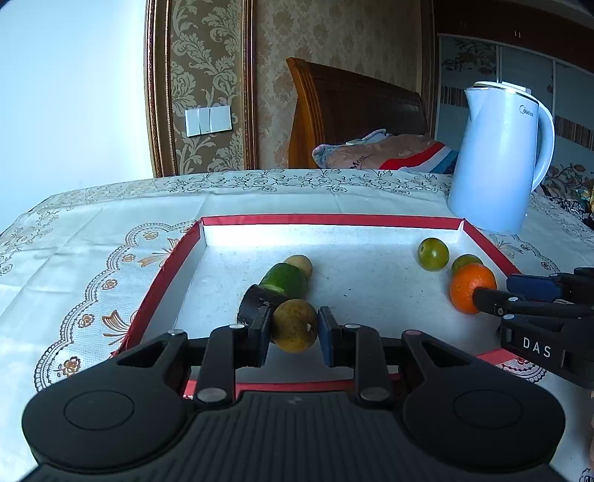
Looking at this photo, would you say the table near [92, 241] is nearer to the camera than the red-rimmed tray near [162, 271]?
Answer:
Nope.
farther from camera: the small tan fruit near [300, 264] than the round yellow-brown fruit near [295, 326]?
Answer:
Yep.
Say which is nearer to the lens: pixel [406, 90] or pixel [375, 99].
Answer:
Pixel [375, 99].
Under 560 millimetres from the camera, pixel [136, 267]?
Answer:
Yep.
Of pixel [157, 60] and pixel [375, 387], which sits deeper in the scene?
Answer:
Pixel [157, 60].
Of pixel [319, 69] and pixel [90, 91], which has the smaller depth?
Answer:
Pixel [90, 91].
how far is the table near [92, 241] from the small tan fruit near [300, 264] in real life
Answer:
292 millimetres.
Using depth, how far is pixel [375, 387] from the red-rimmed tray near [162, 271]?
Answer:
193 millimetres.
